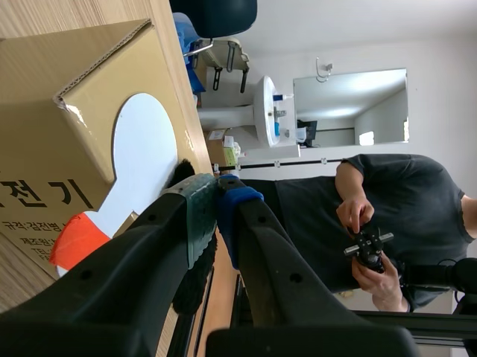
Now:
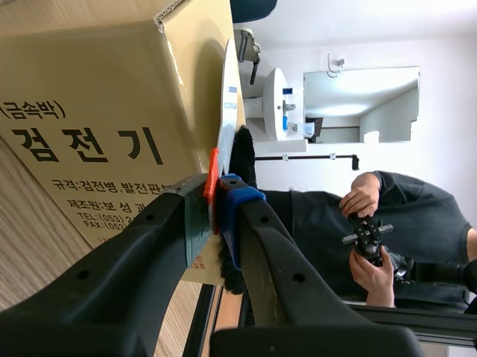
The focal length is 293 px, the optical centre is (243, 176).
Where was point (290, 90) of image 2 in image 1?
[280, 96]
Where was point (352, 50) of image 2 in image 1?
[342, 53]
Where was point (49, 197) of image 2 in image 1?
[4, 236]
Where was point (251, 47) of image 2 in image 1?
[239, 57]
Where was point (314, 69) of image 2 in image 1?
[303, 75]
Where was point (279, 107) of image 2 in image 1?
[270, 114]
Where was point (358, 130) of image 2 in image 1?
[353, 131]
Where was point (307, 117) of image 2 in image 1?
[301, 122]
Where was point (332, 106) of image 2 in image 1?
[324, 110]
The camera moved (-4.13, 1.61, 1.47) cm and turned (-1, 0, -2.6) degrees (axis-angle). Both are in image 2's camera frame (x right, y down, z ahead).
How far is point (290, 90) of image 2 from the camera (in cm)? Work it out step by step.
In image 1: (280, 96)
Lens distortion: small
Without the rotation = (280, 96) rotated by (1, 0, 2.6) degrees = (284, 92)
Parallax in x = 284 − 290 = -6 px, too small to triangulate
Estimated depth ≈ 218.5 cm
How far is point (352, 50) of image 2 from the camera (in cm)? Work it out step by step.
In image 1: (342, 53)
Lens distortion: small
Without the rotation = (342, 53) rotated by (1, 0, 2.6) degrees = (348, 52)
Parallax in x = 348 − 352 = -4 px, too small to triangulate
Estimated depth ≈ 213.4 cm
